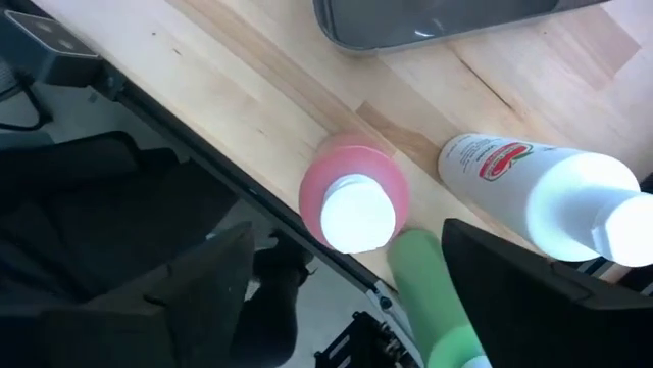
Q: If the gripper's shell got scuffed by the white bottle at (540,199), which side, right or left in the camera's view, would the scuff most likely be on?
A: right
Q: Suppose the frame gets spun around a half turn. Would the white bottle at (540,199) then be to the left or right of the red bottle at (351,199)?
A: left
